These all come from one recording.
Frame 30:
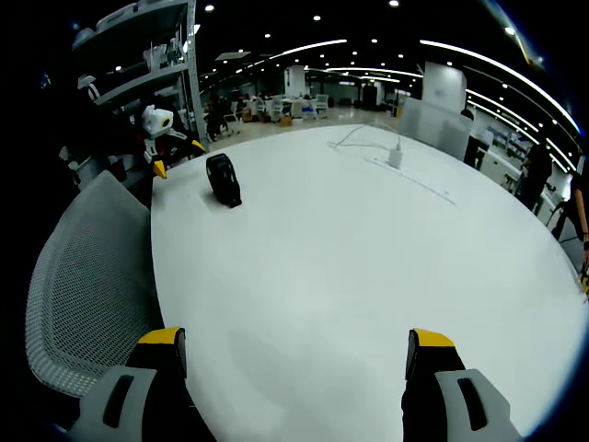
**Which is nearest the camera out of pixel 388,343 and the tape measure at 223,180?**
pixel 388,343

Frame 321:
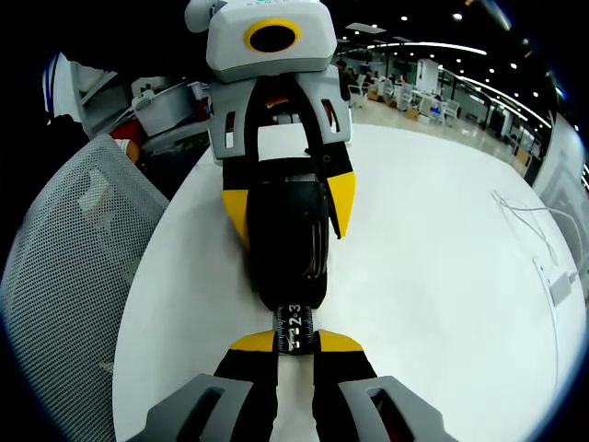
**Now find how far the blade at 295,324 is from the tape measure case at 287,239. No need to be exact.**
6 cm

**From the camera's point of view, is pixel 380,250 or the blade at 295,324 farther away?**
pixel 380,250

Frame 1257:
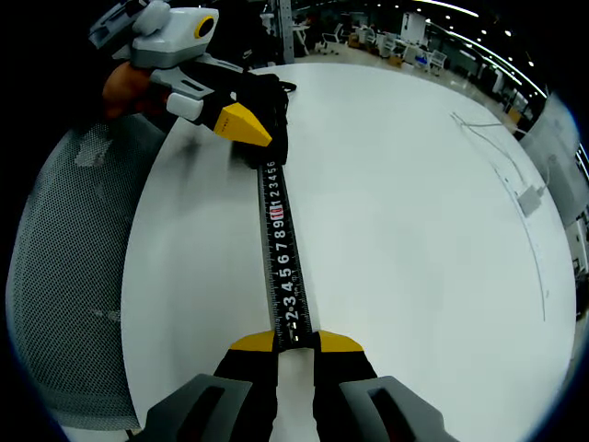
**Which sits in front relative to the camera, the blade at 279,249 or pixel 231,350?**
pixel 231,350

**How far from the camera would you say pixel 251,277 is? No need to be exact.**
14 cm

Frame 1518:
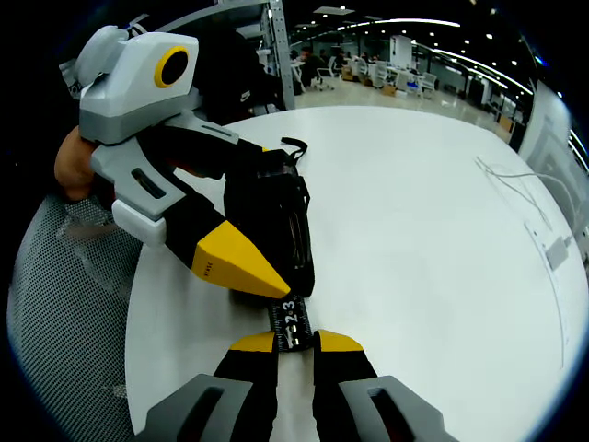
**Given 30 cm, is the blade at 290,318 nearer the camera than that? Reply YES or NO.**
YES

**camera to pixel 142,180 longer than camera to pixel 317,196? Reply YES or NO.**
NO

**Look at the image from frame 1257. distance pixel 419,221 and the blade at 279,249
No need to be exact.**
13 cm

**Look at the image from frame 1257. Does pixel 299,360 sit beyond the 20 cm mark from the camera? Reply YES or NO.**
NO

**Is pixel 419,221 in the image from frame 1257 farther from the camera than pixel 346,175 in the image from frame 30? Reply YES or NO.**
NO

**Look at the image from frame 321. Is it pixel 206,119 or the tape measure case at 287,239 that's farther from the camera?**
pixel 206,119

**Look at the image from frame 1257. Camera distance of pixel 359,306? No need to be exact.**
13 cm

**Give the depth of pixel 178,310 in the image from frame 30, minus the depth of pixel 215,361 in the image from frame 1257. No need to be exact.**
7 cm

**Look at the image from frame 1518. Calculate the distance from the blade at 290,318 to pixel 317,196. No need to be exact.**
13 cm

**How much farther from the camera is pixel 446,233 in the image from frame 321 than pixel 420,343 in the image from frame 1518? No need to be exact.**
7 cm

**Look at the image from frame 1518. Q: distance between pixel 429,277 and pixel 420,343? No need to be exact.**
6 cm

